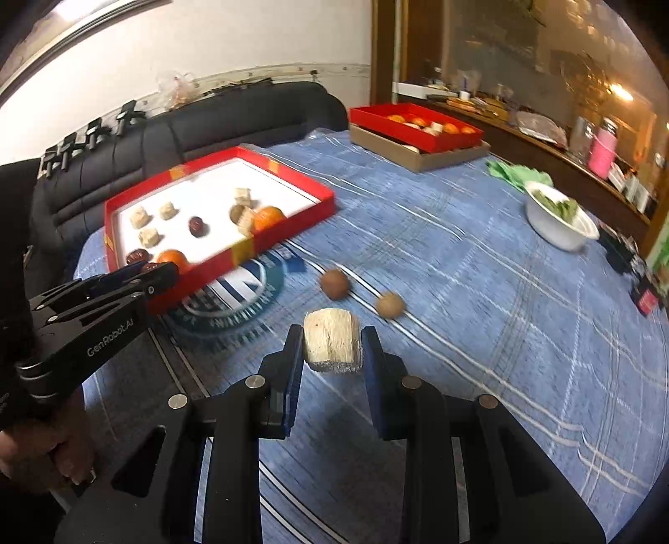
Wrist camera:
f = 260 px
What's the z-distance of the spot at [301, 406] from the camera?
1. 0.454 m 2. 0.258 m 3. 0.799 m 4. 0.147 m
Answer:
4.
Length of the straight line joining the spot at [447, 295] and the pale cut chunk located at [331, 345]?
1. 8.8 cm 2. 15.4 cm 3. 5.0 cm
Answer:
2.
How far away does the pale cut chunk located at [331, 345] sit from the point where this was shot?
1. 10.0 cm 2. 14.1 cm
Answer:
1.
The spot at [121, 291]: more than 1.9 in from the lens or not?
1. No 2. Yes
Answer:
2.
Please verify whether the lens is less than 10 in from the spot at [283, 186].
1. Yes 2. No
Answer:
2.
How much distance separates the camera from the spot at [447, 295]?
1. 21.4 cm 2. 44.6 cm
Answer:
1.
